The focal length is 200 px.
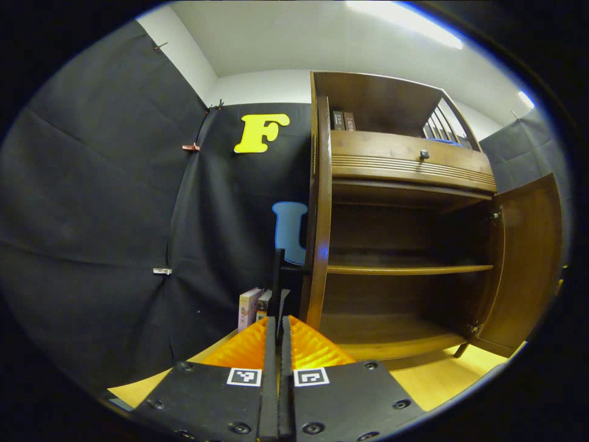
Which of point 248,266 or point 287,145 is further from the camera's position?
point 287,145

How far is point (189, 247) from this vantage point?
2.762ft

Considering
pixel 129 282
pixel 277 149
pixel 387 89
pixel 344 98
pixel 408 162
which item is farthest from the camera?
pixel 277 149

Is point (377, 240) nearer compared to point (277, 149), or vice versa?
point (377, 240)

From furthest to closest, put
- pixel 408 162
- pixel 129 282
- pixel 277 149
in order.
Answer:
pixel 277 149 > pixel 129 282 > pixel 408 162

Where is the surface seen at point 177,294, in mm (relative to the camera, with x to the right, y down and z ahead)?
(-554, 407, 760)

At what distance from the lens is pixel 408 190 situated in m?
0.43

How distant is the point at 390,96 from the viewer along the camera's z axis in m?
0.65

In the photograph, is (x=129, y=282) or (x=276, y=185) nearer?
(x=129, y=282)

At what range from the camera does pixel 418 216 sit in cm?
71.0

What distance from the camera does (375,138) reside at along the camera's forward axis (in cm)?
44.3

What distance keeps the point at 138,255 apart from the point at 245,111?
1103 mm

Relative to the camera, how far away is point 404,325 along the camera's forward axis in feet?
1.85

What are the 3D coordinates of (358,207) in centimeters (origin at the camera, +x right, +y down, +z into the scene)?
(25.6, -6.0, 75.8)

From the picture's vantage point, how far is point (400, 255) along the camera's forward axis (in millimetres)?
700

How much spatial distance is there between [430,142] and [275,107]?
984 millimetres

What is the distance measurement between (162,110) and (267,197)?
72.8cm

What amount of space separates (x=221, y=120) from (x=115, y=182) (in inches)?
32.07

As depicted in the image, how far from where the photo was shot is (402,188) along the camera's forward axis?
16.75 inches

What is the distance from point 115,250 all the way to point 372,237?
96.8cm

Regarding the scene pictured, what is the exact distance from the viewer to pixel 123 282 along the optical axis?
48.0 centimetres

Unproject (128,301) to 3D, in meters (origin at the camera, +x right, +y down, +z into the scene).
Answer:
(-0.622, 0.353, 0.485)

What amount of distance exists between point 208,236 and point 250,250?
227 mm
